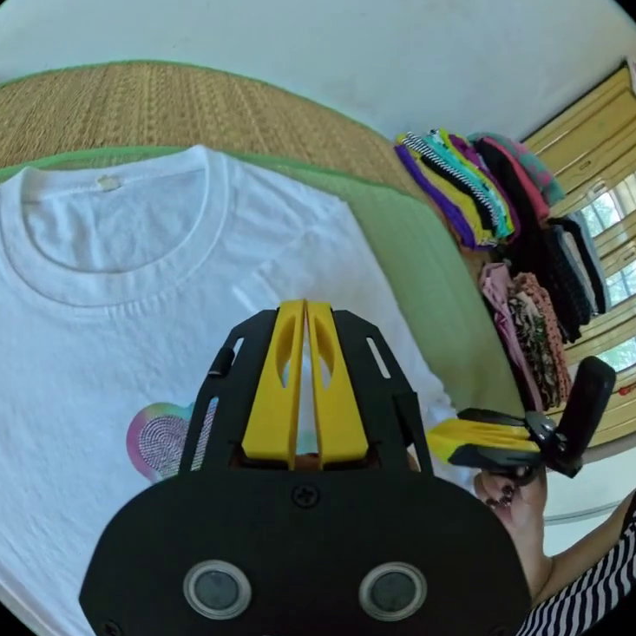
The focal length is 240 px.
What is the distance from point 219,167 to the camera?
19.3cm

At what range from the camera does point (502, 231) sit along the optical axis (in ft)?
1.519

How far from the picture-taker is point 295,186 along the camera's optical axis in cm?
25.2

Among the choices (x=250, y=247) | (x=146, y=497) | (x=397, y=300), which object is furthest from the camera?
(x=397, y=300)

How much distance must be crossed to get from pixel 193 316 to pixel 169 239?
63 millimetres

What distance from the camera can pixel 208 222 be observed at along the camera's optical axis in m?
0.177

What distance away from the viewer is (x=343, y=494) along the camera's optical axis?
48mm

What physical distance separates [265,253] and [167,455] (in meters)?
0.167

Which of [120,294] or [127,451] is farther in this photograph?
[120,294]

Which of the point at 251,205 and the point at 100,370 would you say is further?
the point at 251,205

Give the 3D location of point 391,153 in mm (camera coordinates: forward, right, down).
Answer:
(553, 204, -442)

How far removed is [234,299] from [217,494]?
5.57 inches

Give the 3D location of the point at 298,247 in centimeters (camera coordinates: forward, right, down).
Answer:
(22.5, -1.8, -6.6)

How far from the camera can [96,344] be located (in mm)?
106

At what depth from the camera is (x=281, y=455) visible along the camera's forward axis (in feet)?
0.200

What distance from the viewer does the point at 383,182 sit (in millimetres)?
417

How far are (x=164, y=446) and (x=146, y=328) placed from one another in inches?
2.83

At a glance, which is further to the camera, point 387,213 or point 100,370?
point 387,213

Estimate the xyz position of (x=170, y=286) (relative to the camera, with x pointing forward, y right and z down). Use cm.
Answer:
(14.5, -9.9, -2.1)

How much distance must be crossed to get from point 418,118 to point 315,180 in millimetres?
595

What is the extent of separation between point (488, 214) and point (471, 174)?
0.107m

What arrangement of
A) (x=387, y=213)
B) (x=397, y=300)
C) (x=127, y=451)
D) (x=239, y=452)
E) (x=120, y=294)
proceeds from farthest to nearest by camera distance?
1. (x=387, y=213)
2. (x=397, y=300)
3. (x=120, y=294)
4. (x=127, y=451)
5. (x=239, y=452)

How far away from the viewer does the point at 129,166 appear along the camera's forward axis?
0.144 meters
